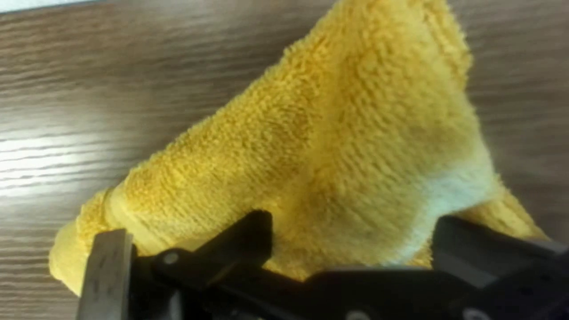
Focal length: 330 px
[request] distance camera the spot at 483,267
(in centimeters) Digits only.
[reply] 11
